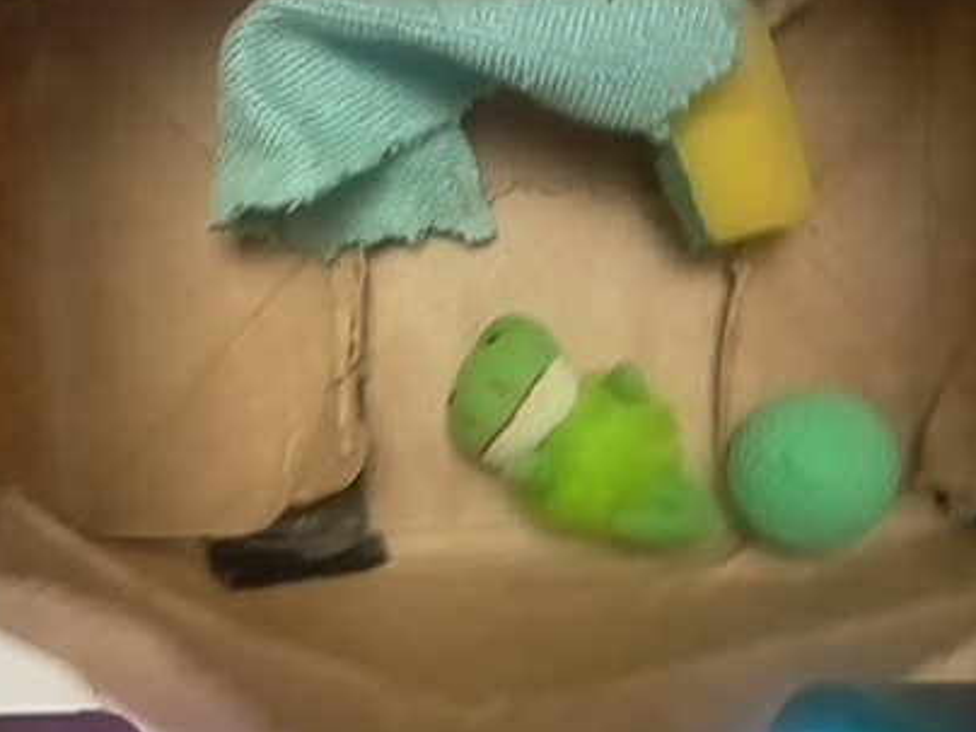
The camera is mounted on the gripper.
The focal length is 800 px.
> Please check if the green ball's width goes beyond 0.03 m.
Yes
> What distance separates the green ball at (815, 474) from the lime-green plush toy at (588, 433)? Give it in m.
Approximately 0.059 m.
